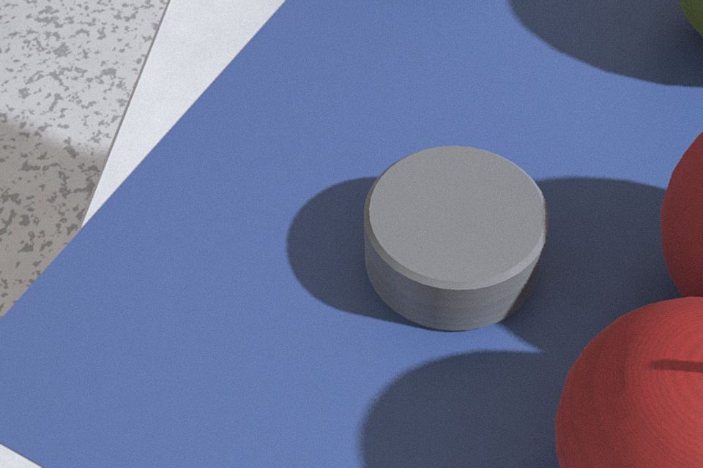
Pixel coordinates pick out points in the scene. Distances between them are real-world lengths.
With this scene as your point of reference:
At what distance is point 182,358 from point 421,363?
6.4 cm

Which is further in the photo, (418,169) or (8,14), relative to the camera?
(8,14)

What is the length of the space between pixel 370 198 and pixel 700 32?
0.129m

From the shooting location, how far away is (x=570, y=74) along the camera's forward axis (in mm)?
329

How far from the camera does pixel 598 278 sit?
279 millimetres

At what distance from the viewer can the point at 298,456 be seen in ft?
0.817

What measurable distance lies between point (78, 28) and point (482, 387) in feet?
3.737

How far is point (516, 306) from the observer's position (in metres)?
0.270

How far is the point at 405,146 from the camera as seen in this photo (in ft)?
1.023

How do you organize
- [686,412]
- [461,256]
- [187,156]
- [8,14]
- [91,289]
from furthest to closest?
[8,14]
[187,156]
[91,289]
[461,256]
[686,412]

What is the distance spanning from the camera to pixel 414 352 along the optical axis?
0.266 meters

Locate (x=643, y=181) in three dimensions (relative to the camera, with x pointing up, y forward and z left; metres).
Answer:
(0.016, 0.300, -0.088)

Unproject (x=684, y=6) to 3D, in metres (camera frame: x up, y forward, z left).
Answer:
(0.072, 0.317, -0.106)

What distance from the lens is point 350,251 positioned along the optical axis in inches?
11.31

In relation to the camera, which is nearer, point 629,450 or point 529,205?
point 629,450

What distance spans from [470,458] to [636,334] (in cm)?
6.0

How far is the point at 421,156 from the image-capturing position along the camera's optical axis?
0.915 feet
